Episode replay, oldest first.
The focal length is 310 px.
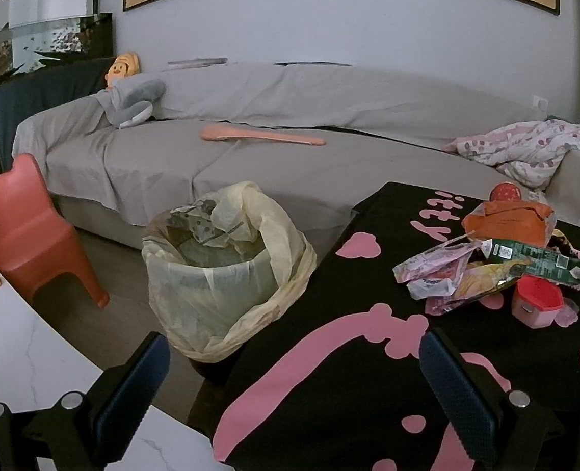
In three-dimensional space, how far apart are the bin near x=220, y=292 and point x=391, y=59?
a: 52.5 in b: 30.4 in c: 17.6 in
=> a: 52.5 in
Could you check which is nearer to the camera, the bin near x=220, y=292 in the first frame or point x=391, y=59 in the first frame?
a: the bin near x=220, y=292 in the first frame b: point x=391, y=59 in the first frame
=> a: the bin near x=220, y=292 in the first frame
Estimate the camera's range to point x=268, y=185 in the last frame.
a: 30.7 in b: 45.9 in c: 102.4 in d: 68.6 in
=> a: 30.7 in
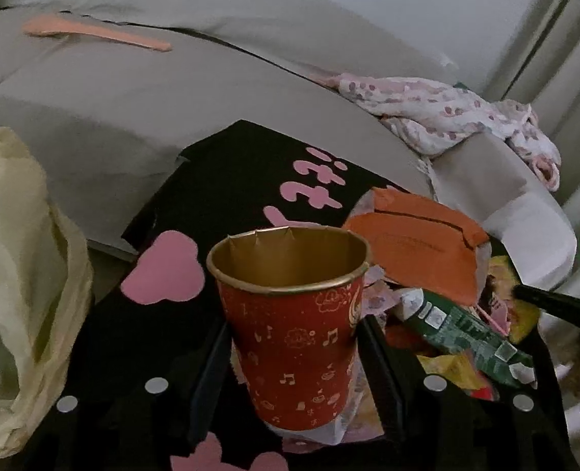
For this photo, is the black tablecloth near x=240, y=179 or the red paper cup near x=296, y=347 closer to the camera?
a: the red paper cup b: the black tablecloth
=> a: the red paper cup
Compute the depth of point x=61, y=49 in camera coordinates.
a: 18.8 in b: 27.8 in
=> a: 18.8 in
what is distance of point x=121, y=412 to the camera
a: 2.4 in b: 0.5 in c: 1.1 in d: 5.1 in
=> a: 2.4 in
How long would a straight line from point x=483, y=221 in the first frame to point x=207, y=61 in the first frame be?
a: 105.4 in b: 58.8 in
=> b: 58.8 in
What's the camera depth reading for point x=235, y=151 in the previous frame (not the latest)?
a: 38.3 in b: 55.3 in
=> a: 38.3 in
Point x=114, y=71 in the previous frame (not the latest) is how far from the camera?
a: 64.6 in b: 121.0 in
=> a: 64.6 in
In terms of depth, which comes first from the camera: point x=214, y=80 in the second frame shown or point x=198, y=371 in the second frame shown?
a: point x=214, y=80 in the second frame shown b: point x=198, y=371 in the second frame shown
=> b: point x=198, y=371 in the second frame shown
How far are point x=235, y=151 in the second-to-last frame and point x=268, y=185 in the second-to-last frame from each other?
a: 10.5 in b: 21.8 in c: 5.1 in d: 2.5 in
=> a: 10.5 in
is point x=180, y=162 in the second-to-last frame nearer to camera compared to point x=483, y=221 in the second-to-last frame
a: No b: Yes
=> a: No
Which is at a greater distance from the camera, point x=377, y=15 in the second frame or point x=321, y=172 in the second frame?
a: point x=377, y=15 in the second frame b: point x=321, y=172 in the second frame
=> a: point x=377, y=15 in the second frame
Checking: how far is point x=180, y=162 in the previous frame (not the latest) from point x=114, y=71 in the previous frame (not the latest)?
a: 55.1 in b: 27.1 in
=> a: 55.1 in
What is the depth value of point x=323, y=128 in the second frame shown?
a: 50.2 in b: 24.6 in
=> b: 24.6 in
